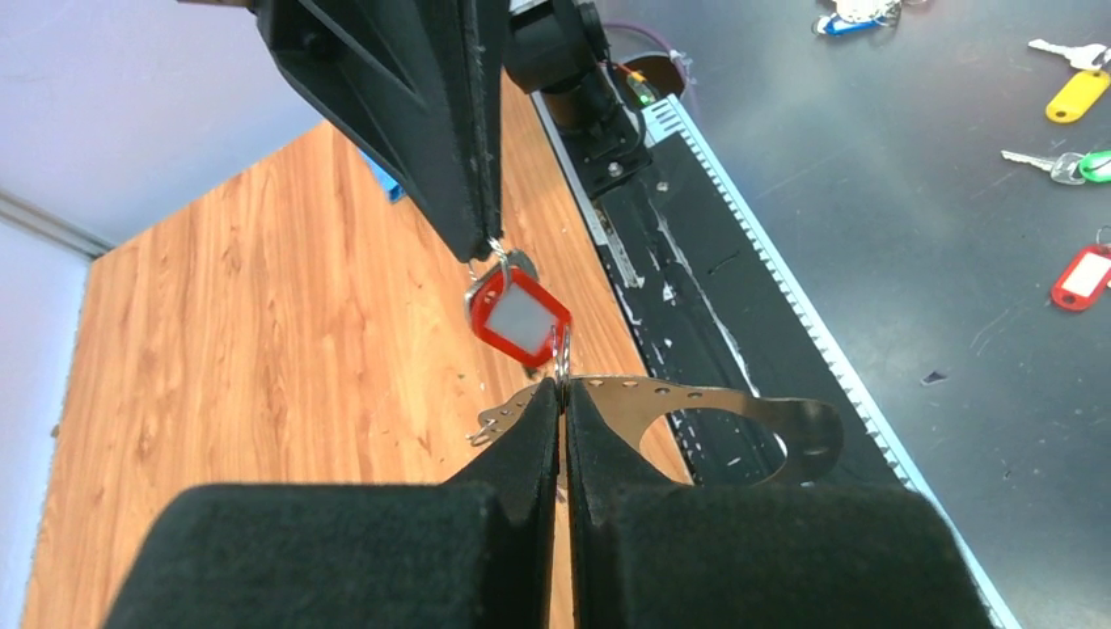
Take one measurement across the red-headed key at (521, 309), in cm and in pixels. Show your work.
Real size ≈ 2.2 cm
Opposite edges: (498, 348), (538, 282)
Apparent size = √((538 - 498)² + (348 - 282)²) = 77 px
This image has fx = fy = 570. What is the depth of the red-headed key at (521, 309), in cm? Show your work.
Depth = focal length × real size / apparent size = 570 × 2.2 / 77 = 16.3 cm
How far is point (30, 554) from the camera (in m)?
0.632
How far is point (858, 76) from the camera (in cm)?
48.5
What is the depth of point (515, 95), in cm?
64.1
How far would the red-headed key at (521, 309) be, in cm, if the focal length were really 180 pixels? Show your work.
Depth = focal length × real size / apparent size = 180 × 2.2 / 77 = 5.1 cm
